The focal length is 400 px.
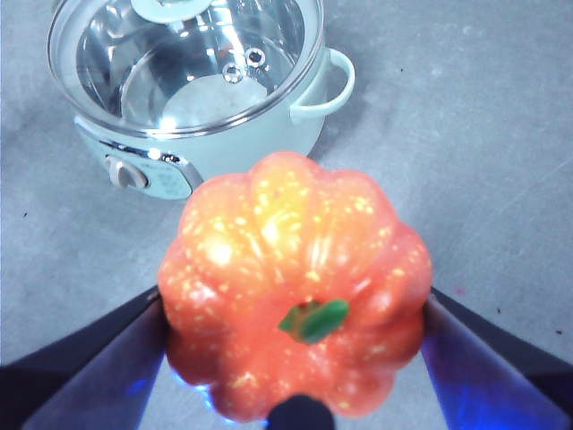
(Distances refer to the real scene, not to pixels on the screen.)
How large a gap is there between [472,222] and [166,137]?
307mm

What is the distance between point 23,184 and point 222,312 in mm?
462

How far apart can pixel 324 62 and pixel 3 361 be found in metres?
0.40

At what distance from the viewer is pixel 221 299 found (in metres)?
0.10

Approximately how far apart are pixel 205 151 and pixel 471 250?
27.3 cm

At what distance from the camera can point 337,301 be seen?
9.6cm

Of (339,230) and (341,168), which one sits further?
(341,168)

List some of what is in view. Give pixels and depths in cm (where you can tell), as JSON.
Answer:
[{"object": "pumpkin", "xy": [296, 291], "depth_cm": 9.5}, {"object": "side handle", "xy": [333, 83]}]

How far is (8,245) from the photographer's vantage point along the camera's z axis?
1.387 ft

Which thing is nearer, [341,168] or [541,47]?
[341,168]

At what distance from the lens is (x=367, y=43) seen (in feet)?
1.73

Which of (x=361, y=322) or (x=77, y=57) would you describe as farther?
(x=77, y=57)

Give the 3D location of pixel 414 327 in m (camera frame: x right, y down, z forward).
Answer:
(0.032, 0.030, 0.106)

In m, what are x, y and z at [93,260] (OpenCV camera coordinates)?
(-0.204, 0.047, 0.413)

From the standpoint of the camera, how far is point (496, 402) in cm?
5.3

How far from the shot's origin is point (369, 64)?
51.2 centimetres

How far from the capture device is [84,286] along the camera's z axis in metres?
0.40

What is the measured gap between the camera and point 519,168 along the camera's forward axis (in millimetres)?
440
